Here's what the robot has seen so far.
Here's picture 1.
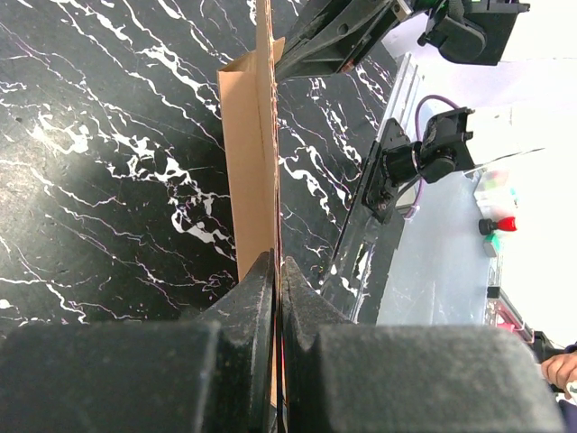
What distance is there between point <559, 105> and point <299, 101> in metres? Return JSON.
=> {"value_m": 0.321}
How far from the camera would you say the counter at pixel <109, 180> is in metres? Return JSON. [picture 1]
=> {"value_m": 0.307}
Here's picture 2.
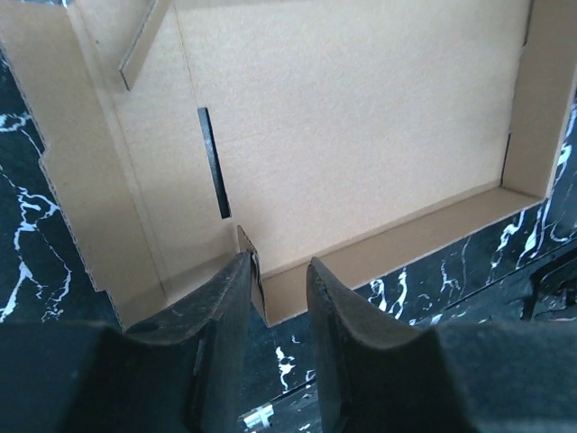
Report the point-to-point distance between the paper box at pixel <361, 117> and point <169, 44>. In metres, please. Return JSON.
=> {"value_m": 0.095}
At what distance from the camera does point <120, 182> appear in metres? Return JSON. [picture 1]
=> {"value_m": 0.312}
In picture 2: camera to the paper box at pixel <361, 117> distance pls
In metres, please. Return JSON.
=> {"value_m": 0.177}
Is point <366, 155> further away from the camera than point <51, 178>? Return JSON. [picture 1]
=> {"value": true}
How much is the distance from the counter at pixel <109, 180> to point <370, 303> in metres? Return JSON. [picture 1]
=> {"value_m": 0.392}
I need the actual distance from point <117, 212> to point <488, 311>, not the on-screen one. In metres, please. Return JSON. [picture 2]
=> {"value_m": 0.329}
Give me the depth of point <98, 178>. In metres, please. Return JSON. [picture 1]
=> {"value_m": 0.301}
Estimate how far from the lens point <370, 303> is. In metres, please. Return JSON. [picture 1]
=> {"value_m": 0.526}
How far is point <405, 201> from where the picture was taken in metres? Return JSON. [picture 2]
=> {"value_m": 0.214}
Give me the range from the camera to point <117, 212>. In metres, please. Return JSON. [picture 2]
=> {"value_m": 0.144}
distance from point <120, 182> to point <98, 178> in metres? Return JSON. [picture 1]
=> {"value_m": 0.018}
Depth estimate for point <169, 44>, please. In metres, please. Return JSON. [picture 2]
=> {"value_m": 0.129}
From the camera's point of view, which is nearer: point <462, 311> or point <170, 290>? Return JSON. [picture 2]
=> {"value": "point <170, 290>"}
